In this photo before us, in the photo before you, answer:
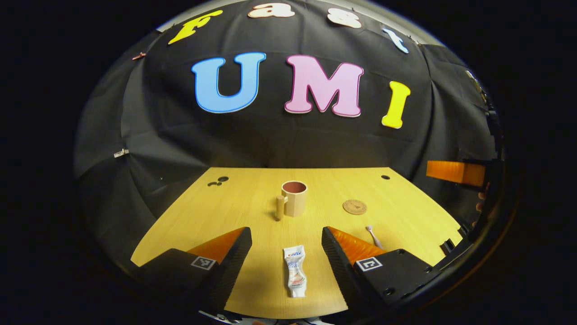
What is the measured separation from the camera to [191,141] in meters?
0.613

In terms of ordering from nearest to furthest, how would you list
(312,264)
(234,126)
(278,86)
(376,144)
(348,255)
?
(348,255), (312,264), (278,86), (234,126), (376,144)

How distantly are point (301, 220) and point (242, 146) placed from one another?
18.71 inches

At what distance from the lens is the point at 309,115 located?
0.592m

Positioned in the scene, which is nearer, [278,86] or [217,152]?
[278,86]

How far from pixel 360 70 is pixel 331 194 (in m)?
0.651

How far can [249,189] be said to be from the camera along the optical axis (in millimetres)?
570

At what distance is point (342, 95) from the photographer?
533mm

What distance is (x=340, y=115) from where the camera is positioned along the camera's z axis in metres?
0.588

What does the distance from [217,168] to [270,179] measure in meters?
0.332

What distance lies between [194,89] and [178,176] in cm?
53.4

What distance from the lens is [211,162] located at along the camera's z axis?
71.7cm

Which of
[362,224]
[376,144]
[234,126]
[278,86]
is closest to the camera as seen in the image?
[362,224]

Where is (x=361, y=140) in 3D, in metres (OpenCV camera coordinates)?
(0.380, -0.149, 0.666)

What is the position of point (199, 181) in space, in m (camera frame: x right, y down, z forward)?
(-0.428, 0.086, 0.600)

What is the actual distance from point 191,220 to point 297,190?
1.225 feet

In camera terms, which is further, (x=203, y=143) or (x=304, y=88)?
(x=203, y=143)

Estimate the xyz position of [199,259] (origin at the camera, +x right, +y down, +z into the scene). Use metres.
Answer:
(-0.058, 0.071, 0.062)

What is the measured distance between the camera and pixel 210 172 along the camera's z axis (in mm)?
696

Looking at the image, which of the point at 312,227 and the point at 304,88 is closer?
the point at 312,227

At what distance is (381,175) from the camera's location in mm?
681

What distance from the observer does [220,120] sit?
573 millimetres

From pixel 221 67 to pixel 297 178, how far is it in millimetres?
678
